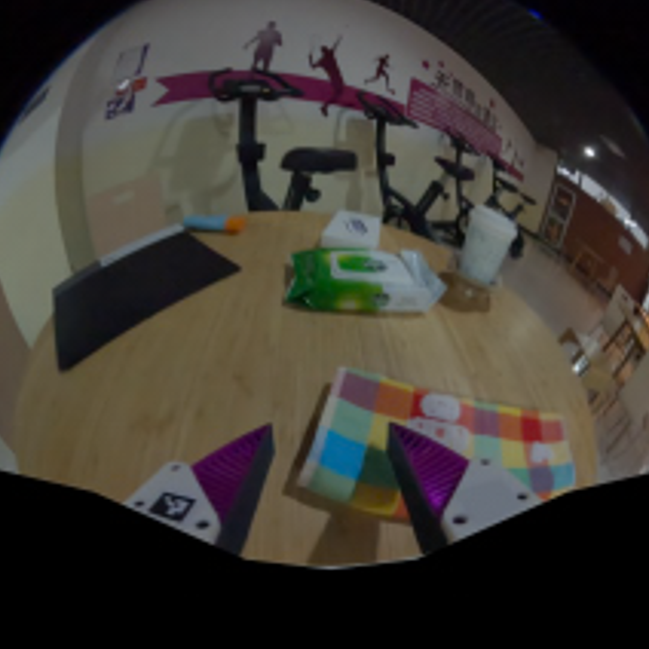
What's the camera depth reading for the spot at (x=179, y=206)?
=> ~150.0 cm
The spot at (x=512, y=430) — depth?
=> ~20.4 cm
does the spot at (x=105, y=304) exceed 11 cm in distance from the camera
Write 1 for yes and 0 for no.
=> 1
Need to know if the spot at (x=350, y=130) is further from the camera than the spot at (x=151, y=326). Write 1 for yes and 0 for no.
=> 1
Depth reading at the spot at (x=133, y=203)?
=> ~84.2 cm
Can you estimate how far the spot at (x=512, y=430) is from the spot at (x=133, y=203)?
=> ~136.3 cm
Need depth of the spot at (x=326, y=273) from the camera.
=> ~34.5 cm
Quick check: how far is the spot at (x=105, y=304) from the spot at (x=350, y=130)?
=> ~229.9 cm
